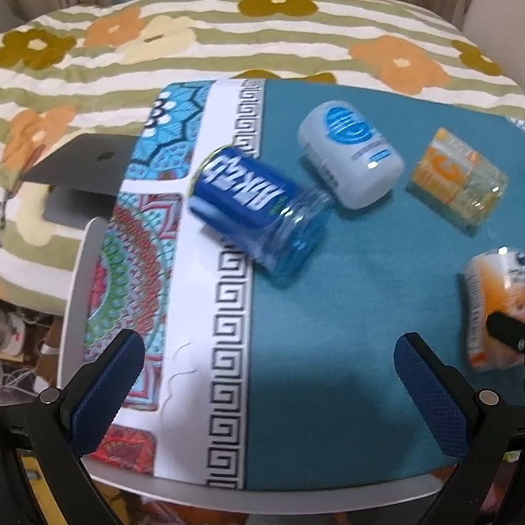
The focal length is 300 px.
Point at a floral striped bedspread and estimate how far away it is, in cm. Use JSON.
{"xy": [225, 43], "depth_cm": 65.0}
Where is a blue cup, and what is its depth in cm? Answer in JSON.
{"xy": [258, 214], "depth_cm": 17.9}
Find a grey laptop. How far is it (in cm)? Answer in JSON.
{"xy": [84, 168], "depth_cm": 41.1}
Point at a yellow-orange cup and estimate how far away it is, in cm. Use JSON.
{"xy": [459, 181], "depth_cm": 20.3}
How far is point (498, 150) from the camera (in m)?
0.282
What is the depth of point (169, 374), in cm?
19.4
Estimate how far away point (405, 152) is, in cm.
27.3
